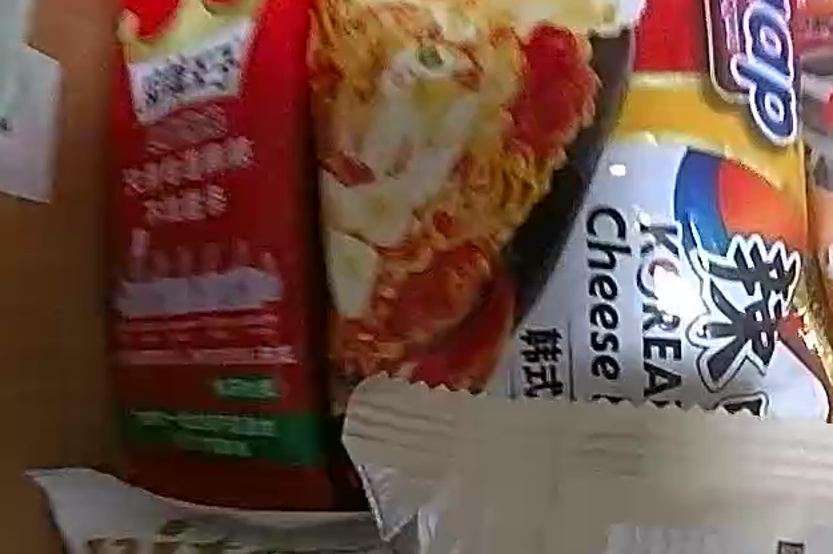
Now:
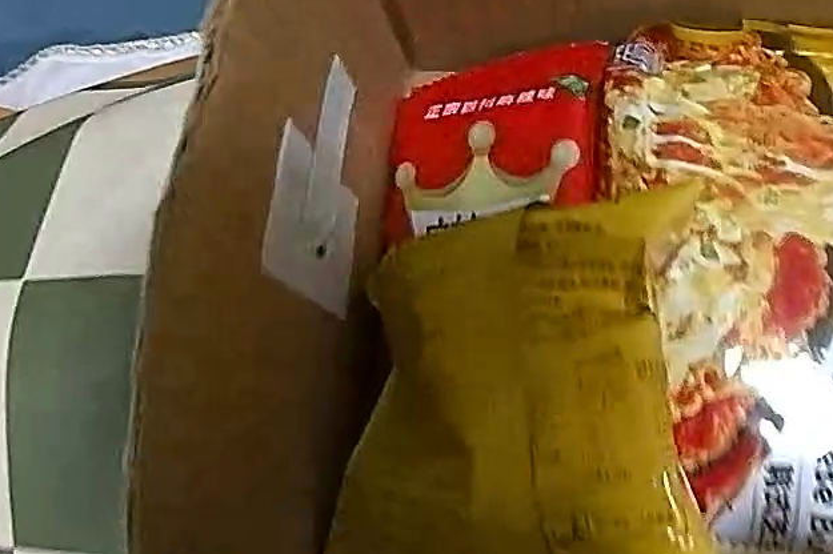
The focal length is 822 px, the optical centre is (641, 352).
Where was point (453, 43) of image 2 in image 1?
out of view
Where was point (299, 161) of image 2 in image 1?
out of view
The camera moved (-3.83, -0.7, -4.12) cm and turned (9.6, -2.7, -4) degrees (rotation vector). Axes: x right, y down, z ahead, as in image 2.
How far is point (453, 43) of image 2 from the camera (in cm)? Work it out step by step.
Same point in image 1: out of view, so can't triangulate
Depth by eye ≈ 19.1 cm
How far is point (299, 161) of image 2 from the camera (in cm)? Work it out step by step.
Same point in image 1: out of view, so can't triangulate
Depth by eye ≈ 14.1 cm
